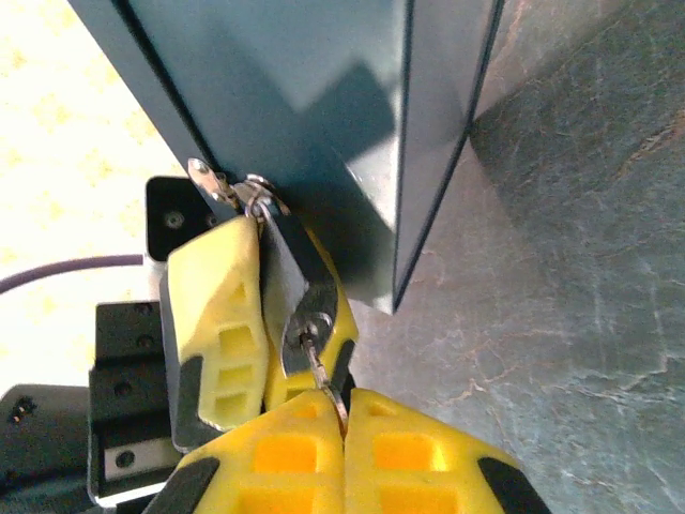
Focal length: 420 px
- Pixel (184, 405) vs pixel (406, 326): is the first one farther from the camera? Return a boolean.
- False
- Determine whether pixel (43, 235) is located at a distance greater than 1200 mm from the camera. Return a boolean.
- False
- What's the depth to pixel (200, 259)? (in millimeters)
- About 114 mm
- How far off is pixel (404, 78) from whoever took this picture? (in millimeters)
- About 70 mm
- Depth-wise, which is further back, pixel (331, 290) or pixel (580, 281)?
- Pixel (580, 281)
